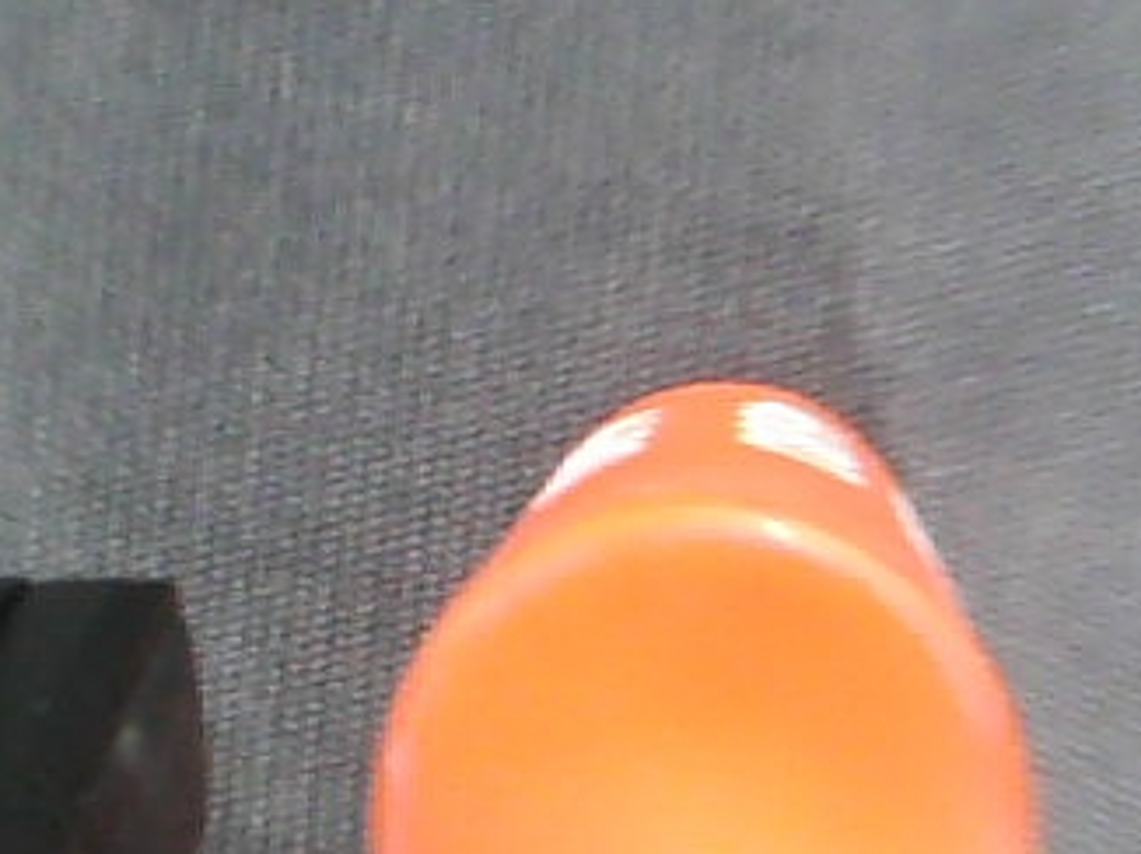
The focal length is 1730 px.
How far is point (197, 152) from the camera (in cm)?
19.8
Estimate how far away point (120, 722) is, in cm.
9.6
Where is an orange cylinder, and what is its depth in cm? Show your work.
Position in the image: (705, 803)
Endpoints: (383, 745), (1023, 745)
Span in the image = 1023 - 383 = 640 px
True span ≈ 4.4 cm
Distance from the camera = focal length × true span / span in the image = 1730 × 4.4 / 640 = 11.9 cm
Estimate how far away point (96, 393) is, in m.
0.199
